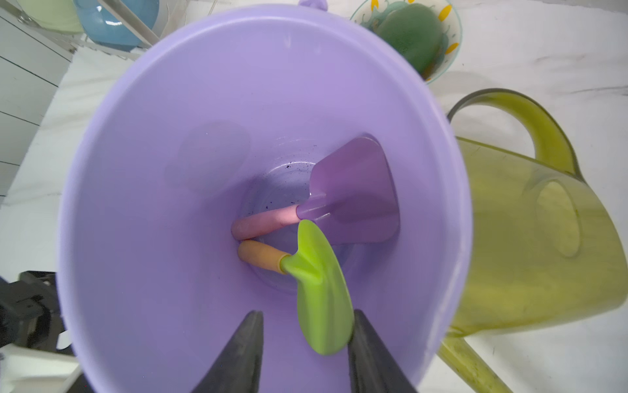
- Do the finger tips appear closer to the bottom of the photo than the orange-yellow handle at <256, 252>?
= yes
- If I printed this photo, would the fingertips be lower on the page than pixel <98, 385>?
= no
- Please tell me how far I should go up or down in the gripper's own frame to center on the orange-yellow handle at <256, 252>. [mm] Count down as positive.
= 68
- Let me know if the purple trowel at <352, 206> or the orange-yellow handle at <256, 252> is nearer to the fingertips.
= purple trowel
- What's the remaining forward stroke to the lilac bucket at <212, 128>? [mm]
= 127
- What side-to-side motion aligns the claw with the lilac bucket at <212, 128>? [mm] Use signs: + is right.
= -81
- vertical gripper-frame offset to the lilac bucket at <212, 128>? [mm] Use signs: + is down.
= -52
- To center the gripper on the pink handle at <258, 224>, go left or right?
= left
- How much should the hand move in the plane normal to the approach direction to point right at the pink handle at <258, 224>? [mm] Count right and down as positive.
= -55, 47
